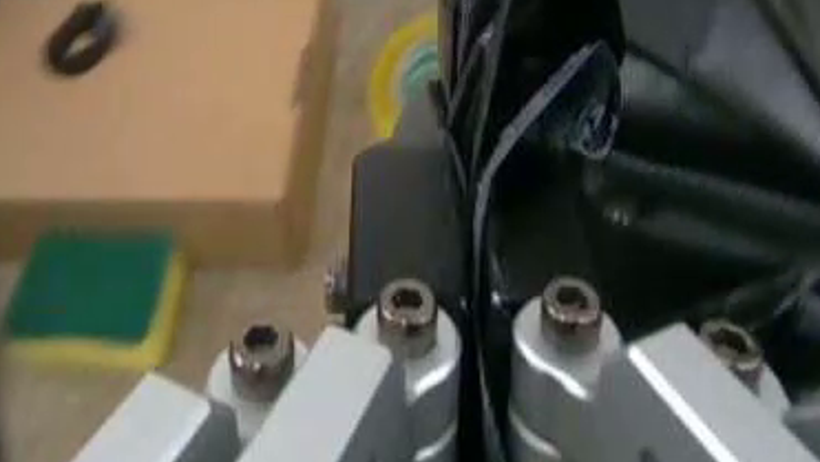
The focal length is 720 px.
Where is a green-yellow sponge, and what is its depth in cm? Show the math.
Location: (98, 297)
Edge pixels: (16, 291), (179, 304)
Size in the image = √((179 − 16)² + (304 − 291)²) = 164 px
Real size ≈ 11.4 cm
Distance = focal length × real size / size in the image = 720 × 11.4 / 164 = 50.0 cm
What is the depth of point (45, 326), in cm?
46.7
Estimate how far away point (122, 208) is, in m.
0.488
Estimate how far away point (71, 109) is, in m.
0.536
